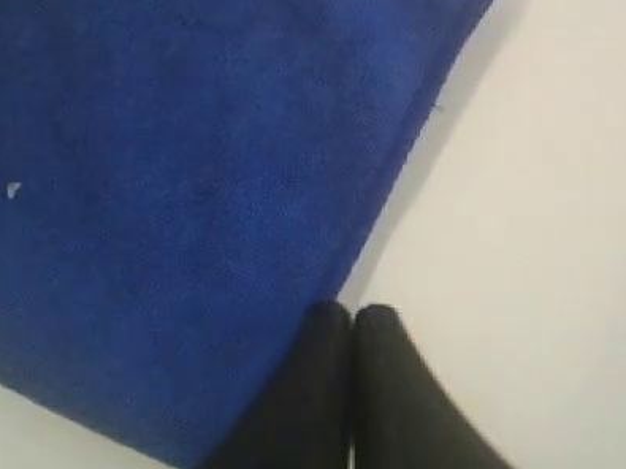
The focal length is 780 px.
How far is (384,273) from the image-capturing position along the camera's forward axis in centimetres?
23.9

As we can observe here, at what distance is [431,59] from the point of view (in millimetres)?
216

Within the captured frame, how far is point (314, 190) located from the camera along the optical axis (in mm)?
227

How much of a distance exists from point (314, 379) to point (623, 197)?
0.168m

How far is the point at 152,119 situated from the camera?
232 millimetres

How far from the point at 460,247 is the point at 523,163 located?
0.105 feet

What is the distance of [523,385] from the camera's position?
23.6cm

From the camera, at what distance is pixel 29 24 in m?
0.234

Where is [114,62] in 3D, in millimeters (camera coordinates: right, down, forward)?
(-59, -51, 232)

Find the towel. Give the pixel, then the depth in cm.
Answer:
(130, 127), 23.3 cm

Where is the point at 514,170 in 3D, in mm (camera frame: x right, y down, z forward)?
(61, -19, 233)

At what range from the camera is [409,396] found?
0.296 feet

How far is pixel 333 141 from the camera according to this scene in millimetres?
224

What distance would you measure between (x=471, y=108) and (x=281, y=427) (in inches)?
6.66

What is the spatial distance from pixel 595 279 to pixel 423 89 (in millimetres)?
77
